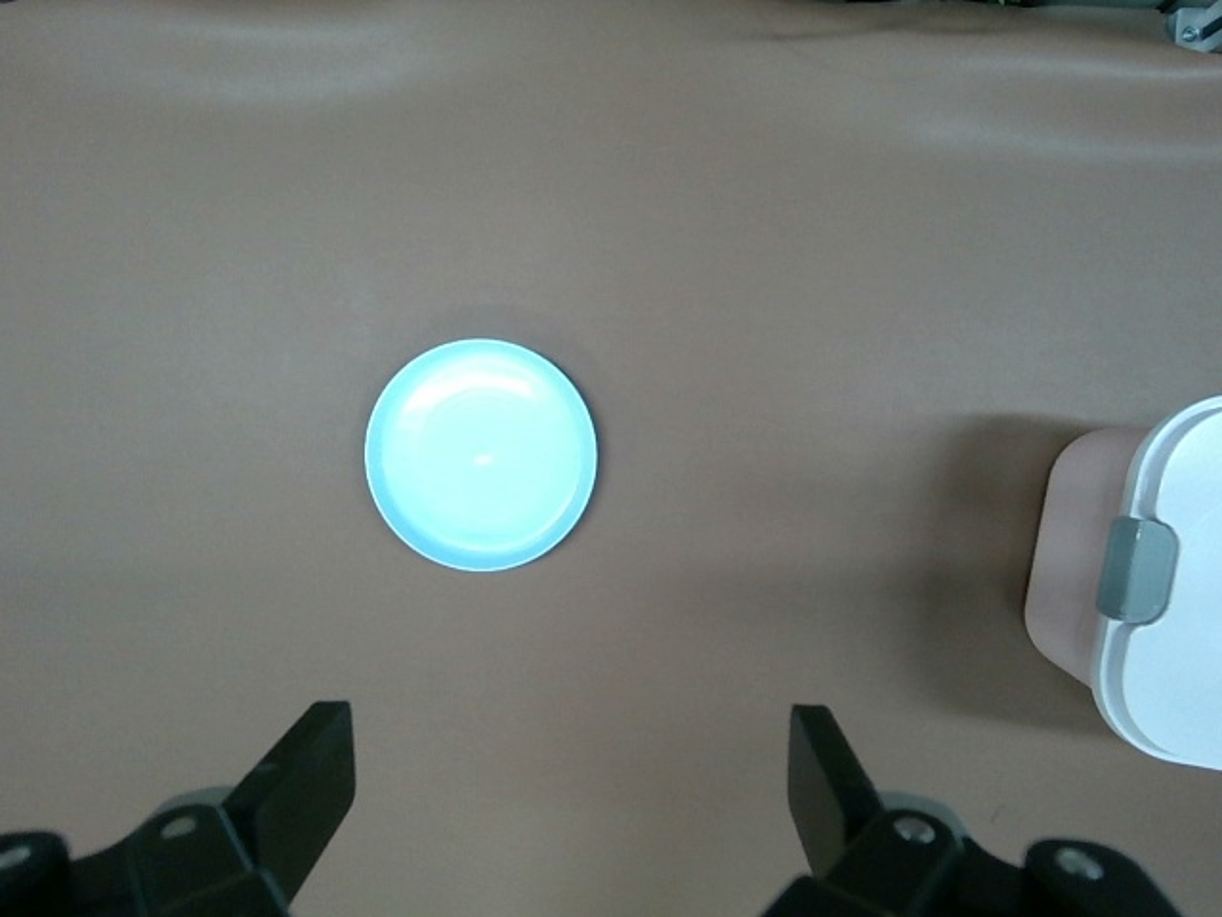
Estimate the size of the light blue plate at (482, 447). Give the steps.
Real size ≈ 18.6 cm
Edge pixels: (365, 455), (596, 455)
Apparent size = 596 - 365 = 231 px
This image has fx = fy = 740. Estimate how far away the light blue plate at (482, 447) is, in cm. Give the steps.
Distance = focal length * real size / apparent size = 740 * 18.6 / 231 = 59.6 cm
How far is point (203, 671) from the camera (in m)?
0.619
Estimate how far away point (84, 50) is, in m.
0.588
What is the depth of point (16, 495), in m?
0.610
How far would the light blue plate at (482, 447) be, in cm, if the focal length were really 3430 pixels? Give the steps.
Distance = focal length * real size / apparent size = 3430 * 18.6 / 231 = 276.2 cm
